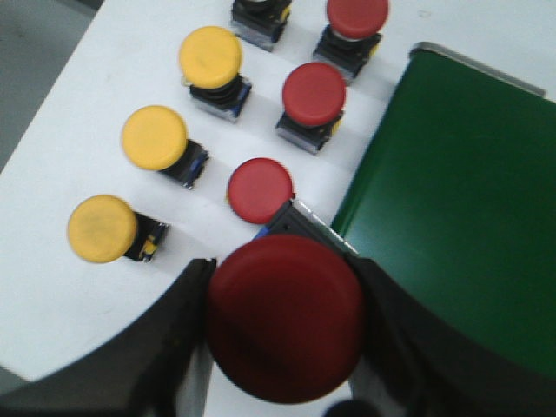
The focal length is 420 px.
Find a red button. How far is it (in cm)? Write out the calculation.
Pixel: (314, 91)
Opposite edges: (282, 94), (345, 94)
Size in pixels = 345 - 282 = 63 px
Actual size: about 3.6 cm
Distance = focal length * actual size / size in pixels = 420 * 3.6 / 63 = 24.0 cm
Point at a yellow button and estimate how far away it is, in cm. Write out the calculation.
Pixel: (102, 221)
Opposite edges: (85, 258), (119, 198)
Size in pixels = sqrt((119 - 85)^2 + (258 - 198)^2) = 69 px
Actual size: about 3.8 cm
Distance = focal length * actual size / size in pixels = 420 * 3.8 / 69 = 23.1 cm
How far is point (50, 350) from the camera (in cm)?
30.1
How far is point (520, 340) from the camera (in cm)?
23.3
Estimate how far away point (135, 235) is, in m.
0.270
